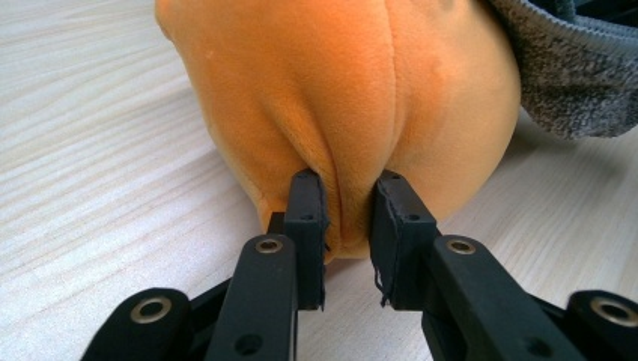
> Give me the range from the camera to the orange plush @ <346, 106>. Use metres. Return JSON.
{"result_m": 0.086}
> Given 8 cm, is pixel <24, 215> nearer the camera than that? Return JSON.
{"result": false}
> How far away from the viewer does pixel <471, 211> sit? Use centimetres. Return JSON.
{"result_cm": 16.7}
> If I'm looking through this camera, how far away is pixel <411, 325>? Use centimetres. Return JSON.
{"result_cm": 12.8}
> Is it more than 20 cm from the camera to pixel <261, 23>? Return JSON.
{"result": false}
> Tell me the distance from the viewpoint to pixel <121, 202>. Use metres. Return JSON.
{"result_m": 0.140}
